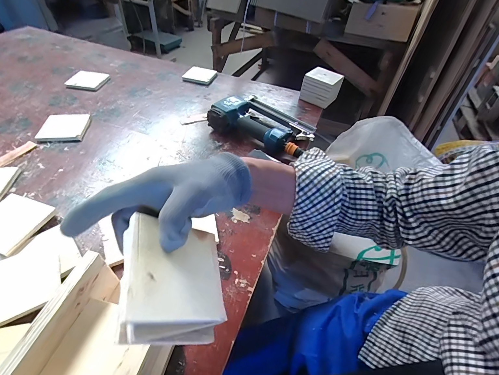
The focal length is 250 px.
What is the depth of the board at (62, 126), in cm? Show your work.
Edges: (34, 138), (90, 116)
Actual size: about 14.2 cm
Size in the image = sqrt((90 - 34)^2 + (138 - 116)^2) = 60 px
Depth = focal length * actual size / size in the image = 250 * 14.2 / 60 = 59.2 cm
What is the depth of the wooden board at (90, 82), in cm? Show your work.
Edges: (64, 84), (110, 76)
Actual size: about 13.4 cm
Size in the image = sqrt((110 - 64)^2 + (84 - 76)^2) = 47 px
Depth = focal length * actual size / size in the image = 250 * 13.4 / 47 = 71.3 cm
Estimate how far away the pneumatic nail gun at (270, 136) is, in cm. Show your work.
Edges: (208, 111), (303, 152)
Actual size: about 26.0 cm
Size in the image = sqrt((303 - 208)^2 + (152 - 111)^2) = 103 px
Depth = focal length * actual size / size in the image = 250 * 26.0 / 103 = 63.1 cm
